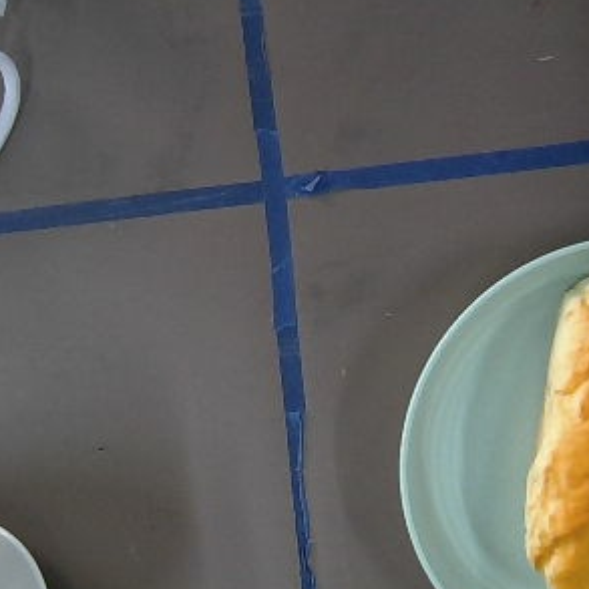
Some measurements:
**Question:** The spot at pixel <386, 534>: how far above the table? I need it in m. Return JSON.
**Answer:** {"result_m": 0.000}

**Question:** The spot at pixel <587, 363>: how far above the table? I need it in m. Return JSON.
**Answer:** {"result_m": 0.038}

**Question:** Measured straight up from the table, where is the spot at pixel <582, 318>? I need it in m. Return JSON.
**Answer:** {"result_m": 0.029}

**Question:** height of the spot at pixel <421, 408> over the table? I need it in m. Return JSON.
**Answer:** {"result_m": 0.018}

